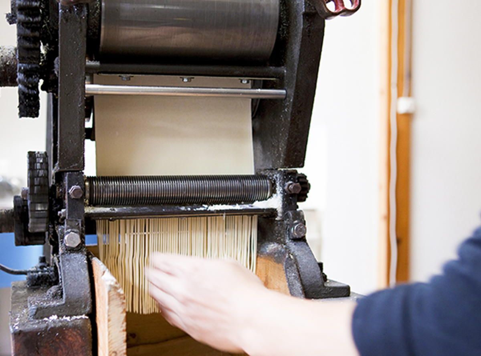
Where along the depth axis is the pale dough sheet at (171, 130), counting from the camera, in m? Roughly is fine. approximately 1.09 metres
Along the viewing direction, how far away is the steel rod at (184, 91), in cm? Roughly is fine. approximately 100 centimetres
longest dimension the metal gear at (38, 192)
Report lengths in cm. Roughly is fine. approximately 11 centimetres
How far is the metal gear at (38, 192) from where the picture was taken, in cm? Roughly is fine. approximately 93 centimetres
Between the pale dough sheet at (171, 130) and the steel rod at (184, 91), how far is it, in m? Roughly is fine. approximately 0.10 metres
